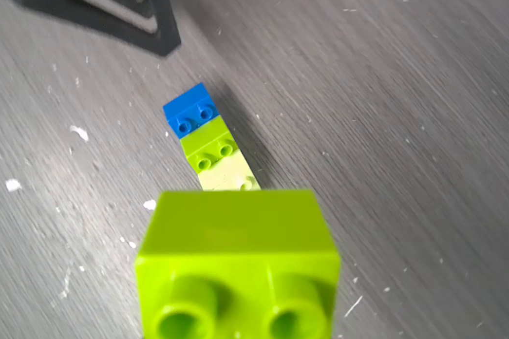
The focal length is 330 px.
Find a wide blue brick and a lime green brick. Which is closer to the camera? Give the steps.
Wide blue brick: at (189, 111), depth ≈ 21.2 cm
Lime green brick: at (238, 261), depth ≈ 5.7 cm
Comparison: 5.7 < 21.2
Closer to the camera: lime green brick
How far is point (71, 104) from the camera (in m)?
0.249
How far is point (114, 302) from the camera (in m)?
0.228
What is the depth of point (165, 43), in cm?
18.4
